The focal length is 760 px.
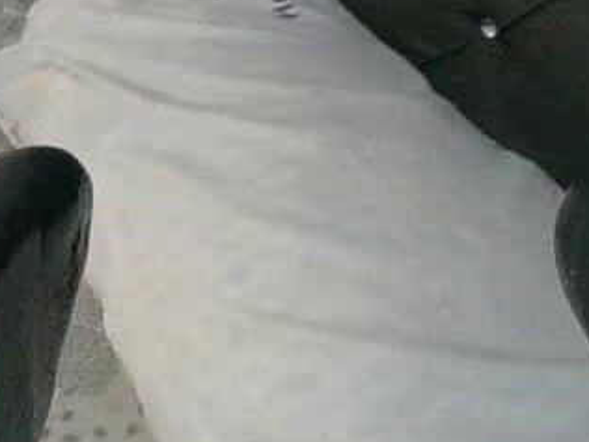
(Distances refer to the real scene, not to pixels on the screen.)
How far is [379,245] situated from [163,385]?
5.42 inches

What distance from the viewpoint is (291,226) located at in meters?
0.422

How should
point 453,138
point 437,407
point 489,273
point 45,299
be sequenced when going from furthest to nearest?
point 453,138 > point 489,273 > point 437,407 > point 45,299

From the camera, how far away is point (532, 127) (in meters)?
0.585

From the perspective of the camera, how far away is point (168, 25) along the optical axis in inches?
22.05

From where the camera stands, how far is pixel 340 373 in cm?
37.2

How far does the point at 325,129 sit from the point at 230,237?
10.1 centimetres

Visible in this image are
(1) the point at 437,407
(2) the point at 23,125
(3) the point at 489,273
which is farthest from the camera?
(2) the point at 23,125

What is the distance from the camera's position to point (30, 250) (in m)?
0.079

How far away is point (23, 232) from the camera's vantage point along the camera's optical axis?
0.258 feet

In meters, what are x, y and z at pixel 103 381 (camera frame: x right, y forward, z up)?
(-0.128, 0.509, -0.106)

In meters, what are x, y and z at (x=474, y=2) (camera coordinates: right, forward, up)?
(0.145, 0.596, 0.177)

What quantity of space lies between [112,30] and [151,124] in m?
0.126

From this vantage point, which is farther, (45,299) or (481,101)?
(481,101)

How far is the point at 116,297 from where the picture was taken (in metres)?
0.443

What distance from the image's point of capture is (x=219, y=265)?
1.362ft

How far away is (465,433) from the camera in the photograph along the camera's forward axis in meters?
0.360

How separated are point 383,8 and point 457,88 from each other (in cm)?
11.0

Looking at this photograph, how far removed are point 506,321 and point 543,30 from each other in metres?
0.263

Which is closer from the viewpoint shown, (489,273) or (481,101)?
(489,273)

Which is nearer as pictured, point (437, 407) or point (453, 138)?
point (437, 407)

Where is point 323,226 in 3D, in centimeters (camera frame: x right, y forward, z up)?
(1.6, 42.2, -0.3)

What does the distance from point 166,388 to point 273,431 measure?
0.069m
